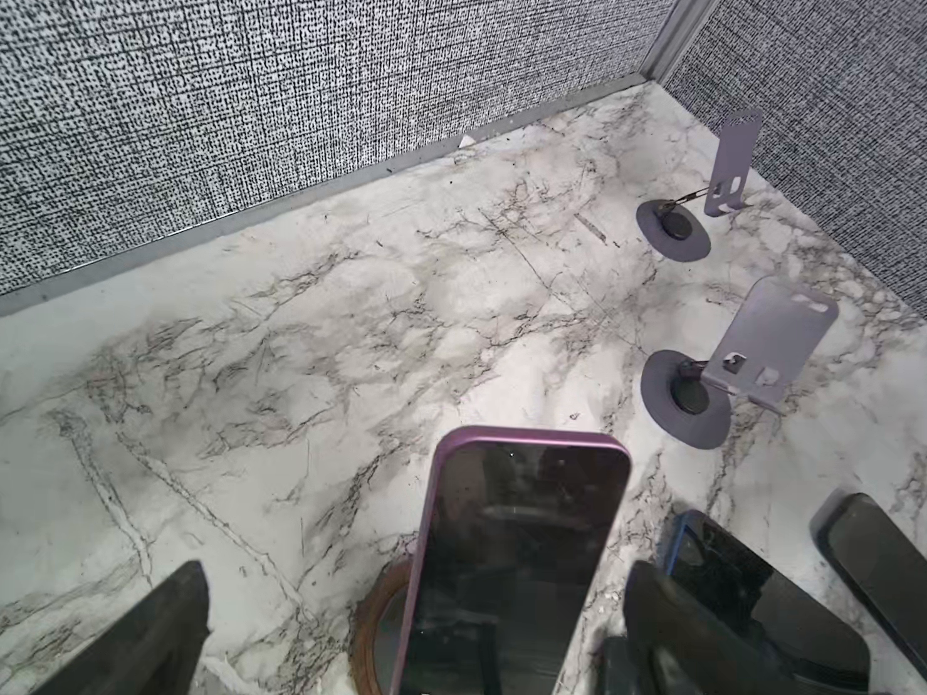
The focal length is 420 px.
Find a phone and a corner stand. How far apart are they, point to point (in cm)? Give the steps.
Phone: pixel (523, 497), depth ≈ 14.1 cm
Corner stand: pixel (786, 314), depth ≈ 29.1 cm
Gap in the image plane ≈ 23.2 cm
Depth gap = 29.1 − 14.1 = 15.0 cm
Total distance = √(gap in the image plane² + depth gap²) = √(23.2² + 15.0²) = 27.6 cm
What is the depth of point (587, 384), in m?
0.352
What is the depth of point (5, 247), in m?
0.300
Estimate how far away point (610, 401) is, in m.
0.349
